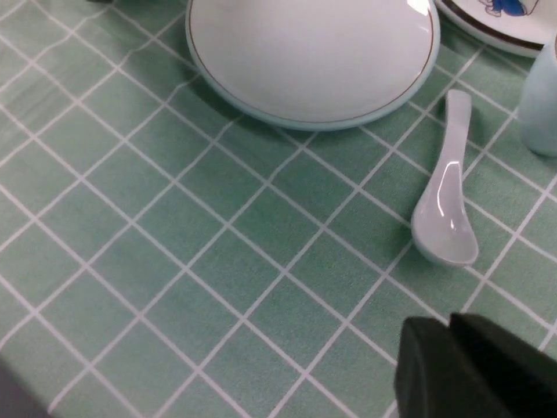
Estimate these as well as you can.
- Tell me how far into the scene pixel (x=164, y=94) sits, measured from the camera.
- About 37.8 cm.
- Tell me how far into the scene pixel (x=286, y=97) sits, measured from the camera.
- About 36.5 cm.
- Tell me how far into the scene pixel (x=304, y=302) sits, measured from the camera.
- About 32.2 cm.
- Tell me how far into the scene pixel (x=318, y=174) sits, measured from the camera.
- About 35.8 cm.
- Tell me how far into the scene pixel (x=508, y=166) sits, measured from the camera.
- About 37.0 cm.
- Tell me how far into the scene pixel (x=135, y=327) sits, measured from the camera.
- About 30.8 cm.
